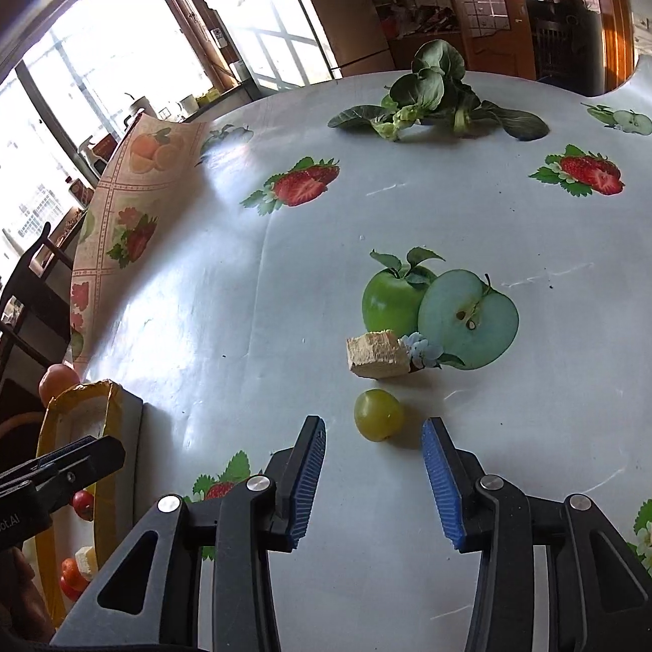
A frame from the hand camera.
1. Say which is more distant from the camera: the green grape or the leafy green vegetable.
The leafy green vegetable lies farther out.
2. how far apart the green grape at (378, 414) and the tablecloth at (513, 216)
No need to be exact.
About 16 cm.
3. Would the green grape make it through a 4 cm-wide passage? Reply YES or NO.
YES
